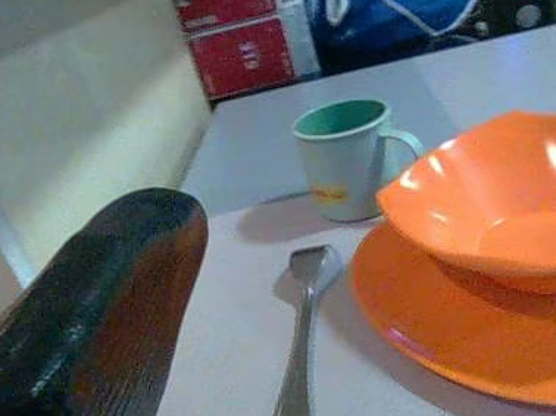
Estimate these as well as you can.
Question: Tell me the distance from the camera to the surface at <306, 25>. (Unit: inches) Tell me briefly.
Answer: About 35.6 in from the camera.

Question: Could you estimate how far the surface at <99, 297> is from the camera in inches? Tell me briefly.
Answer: Somewhere near 2.7 in.

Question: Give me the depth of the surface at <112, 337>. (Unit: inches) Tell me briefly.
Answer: Looks like 2.8 in.

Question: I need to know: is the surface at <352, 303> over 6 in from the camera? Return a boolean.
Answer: true

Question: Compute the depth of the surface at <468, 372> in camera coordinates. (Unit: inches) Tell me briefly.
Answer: Roughly 11.6 in from the viewpoint.

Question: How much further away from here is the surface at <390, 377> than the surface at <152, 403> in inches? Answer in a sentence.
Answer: The surface at <390, 377> is 9.2 in farther back.

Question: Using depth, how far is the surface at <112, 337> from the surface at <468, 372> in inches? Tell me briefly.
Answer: Roughly 10.2 in in a straight line.

